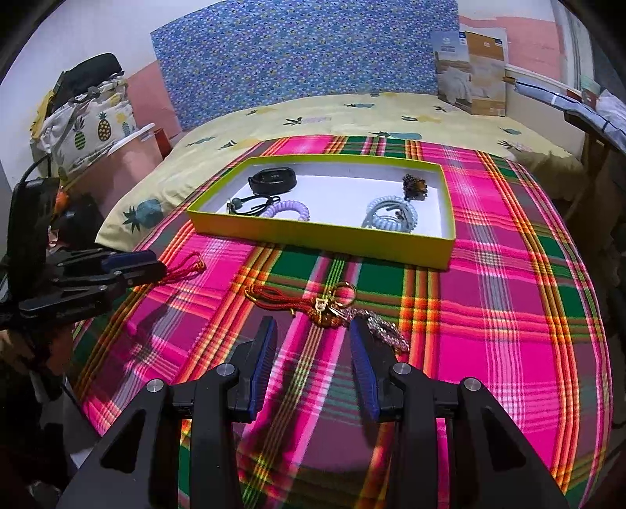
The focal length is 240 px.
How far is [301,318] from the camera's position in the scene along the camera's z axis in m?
0.174

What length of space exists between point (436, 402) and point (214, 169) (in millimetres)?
701

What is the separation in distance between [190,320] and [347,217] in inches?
7.18

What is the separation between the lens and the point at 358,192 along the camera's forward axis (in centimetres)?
27.9

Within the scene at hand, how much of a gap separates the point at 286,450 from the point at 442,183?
28.3 cm

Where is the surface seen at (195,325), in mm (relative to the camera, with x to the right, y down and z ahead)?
(-97, 52, 179)

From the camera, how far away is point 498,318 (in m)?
0.142

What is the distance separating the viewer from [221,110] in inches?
47.64

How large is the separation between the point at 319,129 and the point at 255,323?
2.553 ft

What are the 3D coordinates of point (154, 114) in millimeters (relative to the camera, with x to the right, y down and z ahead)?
(-998, -945, 1071)

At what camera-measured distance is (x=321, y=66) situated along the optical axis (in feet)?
3.504

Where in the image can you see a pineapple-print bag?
(90, 129)

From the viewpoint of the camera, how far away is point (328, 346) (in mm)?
155

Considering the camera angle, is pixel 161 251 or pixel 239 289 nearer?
pixel 239 289

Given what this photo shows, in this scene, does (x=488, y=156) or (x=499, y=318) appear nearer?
(x=499, y=318)

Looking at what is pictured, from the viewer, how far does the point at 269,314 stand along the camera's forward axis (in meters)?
0.179

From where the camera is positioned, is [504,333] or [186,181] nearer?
[504,333]

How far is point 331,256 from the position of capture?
8.40 inches
